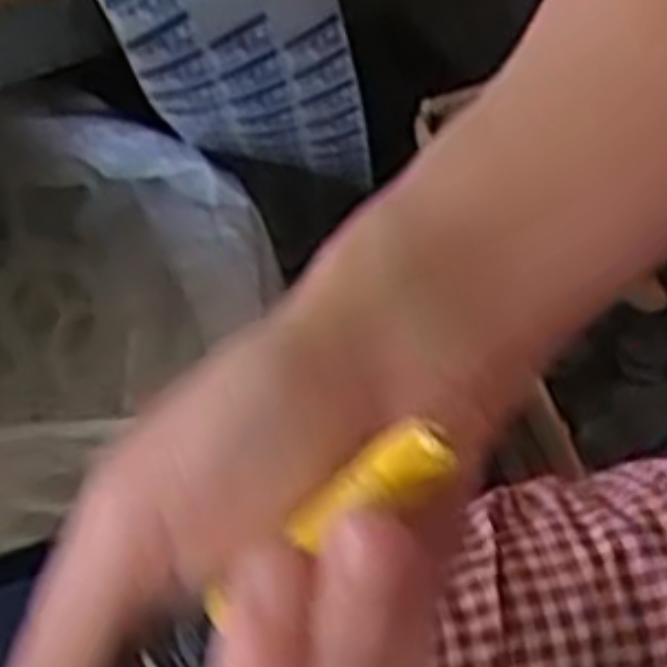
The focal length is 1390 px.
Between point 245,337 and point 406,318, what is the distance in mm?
36

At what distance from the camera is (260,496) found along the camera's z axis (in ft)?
0.935

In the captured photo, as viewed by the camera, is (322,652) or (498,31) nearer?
(322,652)

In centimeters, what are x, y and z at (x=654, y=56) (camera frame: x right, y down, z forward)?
(8.6, -7.4, 37.4)

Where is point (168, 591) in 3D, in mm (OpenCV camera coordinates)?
(-33, 52, 280)

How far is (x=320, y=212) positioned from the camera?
36.49 inches

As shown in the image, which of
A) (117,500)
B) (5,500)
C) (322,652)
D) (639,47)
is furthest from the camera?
(5,500)

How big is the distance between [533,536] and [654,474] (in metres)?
0.067

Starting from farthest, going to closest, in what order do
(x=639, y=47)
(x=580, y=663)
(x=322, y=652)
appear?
(x=580, y=663) > (x=639, y=47) > (x=322, y=652)

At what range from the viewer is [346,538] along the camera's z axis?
0.257m

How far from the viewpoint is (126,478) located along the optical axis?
0.283 m

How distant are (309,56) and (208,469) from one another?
0.459m

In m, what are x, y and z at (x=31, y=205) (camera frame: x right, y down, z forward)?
(-0.176, -0.074, 0.830)

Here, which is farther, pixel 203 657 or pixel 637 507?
pixel 637 507

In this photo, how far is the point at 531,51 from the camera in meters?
0.377

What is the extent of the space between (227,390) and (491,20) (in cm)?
56.4

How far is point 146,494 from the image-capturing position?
281 mm

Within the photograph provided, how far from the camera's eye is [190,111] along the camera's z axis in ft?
2.365

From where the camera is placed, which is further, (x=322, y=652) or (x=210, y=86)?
(x=210, y=86)

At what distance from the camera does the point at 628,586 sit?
45.9cm

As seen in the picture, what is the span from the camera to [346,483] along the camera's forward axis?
27.5 cm

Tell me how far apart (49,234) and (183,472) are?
1.877ft

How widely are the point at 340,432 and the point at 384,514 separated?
0.117ft
